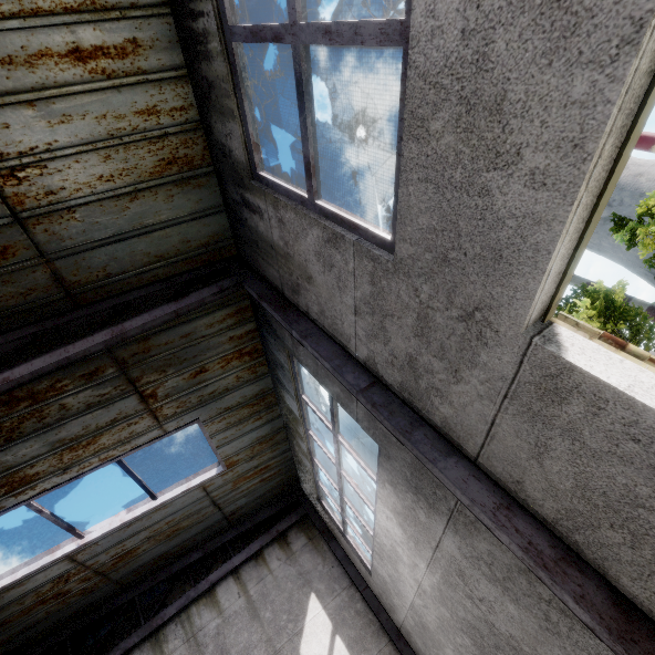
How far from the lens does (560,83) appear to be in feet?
4.03

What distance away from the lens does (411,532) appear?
4.36m

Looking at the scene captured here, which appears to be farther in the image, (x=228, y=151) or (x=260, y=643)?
(x=260, y=643)

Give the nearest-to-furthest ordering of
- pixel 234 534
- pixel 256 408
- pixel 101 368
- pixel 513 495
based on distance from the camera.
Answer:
pixel 513 495 < pixel 101 368 < pixel 256 408 < pixel 234 534

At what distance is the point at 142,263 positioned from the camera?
179 inches

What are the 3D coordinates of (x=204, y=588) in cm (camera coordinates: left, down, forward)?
(306, 647, 858)

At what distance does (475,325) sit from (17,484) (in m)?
7.01

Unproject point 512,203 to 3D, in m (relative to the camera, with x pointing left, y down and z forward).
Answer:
(-0.79, -0.53, 1.54)

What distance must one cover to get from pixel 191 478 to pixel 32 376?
16.2 feet

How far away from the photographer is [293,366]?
219 inches

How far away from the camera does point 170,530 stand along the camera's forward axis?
8169 millimetres

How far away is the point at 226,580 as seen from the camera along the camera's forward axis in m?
8.82

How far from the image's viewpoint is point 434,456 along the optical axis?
268 cm

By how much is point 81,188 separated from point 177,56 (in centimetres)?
168

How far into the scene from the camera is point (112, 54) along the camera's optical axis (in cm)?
337

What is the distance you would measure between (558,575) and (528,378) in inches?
49.6

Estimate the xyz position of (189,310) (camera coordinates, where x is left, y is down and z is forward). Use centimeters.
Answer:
(170, -21, 435)

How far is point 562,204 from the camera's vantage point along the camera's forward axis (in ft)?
4.54

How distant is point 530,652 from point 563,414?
297 centimetres

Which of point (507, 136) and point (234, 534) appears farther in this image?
point (234, 534)

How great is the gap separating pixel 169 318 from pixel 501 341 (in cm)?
368

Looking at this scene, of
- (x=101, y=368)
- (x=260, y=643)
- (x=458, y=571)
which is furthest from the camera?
(x=260, y=643)

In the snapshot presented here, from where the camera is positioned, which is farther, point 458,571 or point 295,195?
point 458,571
